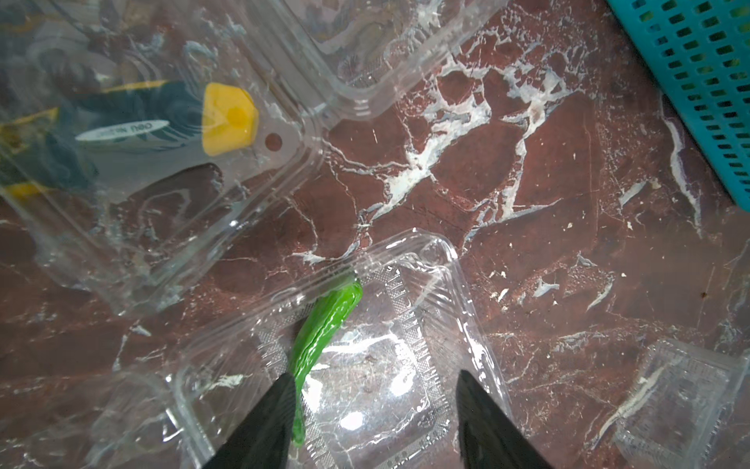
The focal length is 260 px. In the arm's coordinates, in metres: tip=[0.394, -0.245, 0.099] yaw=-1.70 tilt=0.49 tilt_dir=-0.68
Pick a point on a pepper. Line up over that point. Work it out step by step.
Pepper: at (332, 308)
Spot straight below the gripper: (344, 316)
Error right in the image ~ -0.007 m
Error up in the image ~ 0.005 m
Image right, in the arm's axes = (cos(yaw), sin(yaw)) = (cos(-1.70), sin(-1.70)) = (-0.129, -0.992)
Image up, in the arm's axes = (-sin(yaw), cos(yaw)) = (0.992, -0.129)
Move = error right * image right + error up * image up = -0.007 * (-0.129, -0.992) + 0.005 * (0.992, -0.129) = (0.006, 0.006) m
Target = tip + move = (0.394, -0.245) + (0.006, 0.006) = (0.400, -0.239) m
Distance to move = sqrt(0.006**2 + 0.006**2) = 0.008 m
Already lined up (within 0.02 m)? 0.008 < 0.02, so yes
